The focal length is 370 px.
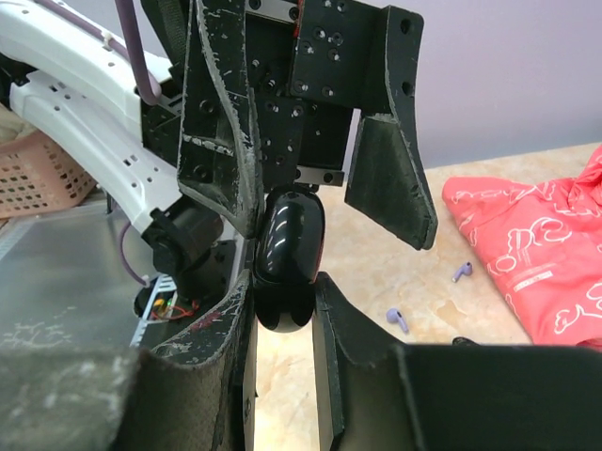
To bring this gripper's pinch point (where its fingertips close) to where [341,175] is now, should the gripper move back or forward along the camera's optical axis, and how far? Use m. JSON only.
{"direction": "forward", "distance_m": 0.065}

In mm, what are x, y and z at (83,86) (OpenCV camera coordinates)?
(-197, -128, 329)

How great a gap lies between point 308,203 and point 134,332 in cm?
45.3

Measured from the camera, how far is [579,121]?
69.7cm

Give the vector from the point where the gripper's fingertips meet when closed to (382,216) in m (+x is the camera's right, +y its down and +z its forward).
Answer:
(0.041, -0.026, 0.019)

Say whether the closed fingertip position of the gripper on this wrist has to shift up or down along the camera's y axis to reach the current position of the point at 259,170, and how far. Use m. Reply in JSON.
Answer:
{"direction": "up", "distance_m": 0.040}

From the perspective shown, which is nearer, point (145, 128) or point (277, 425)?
point (145, 128)

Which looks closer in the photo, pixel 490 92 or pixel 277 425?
pixel 277 425

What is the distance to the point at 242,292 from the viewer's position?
0.388 ft

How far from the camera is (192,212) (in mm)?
432

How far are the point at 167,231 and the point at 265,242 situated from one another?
32.5 centimetres

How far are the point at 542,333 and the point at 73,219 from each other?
81.0cm

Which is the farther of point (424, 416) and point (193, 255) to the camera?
point (193, 255)

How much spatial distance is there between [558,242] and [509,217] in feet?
0.190

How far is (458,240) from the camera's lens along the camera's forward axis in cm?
52.1

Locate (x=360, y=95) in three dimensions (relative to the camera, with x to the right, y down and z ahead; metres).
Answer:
(0.032, -0.070, 0.194)

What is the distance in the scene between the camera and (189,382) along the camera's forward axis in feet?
0.159

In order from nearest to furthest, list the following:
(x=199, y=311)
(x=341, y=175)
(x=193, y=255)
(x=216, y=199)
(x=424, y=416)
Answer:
(x=424, y=416)
(x=216, y=199)
(x=341, y=175)
(x=193, y=255)
(x=199, y=311)

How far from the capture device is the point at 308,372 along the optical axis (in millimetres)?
404

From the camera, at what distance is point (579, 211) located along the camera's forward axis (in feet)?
1.382

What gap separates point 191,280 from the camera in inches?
18.80

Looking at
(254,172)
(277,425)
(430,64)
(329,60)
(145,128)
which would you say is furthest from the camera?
(430,64)

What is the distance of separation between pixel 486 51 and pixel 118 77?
592mm

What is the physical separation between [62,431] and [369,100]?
0.610ft

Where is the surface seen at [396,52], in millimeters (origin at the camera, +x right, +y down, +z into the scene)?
(46, -85, 175)

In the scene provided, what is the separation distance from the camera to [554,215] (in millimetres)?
401

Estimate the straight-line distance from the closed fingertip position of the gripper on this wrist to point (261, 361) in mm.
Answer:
309
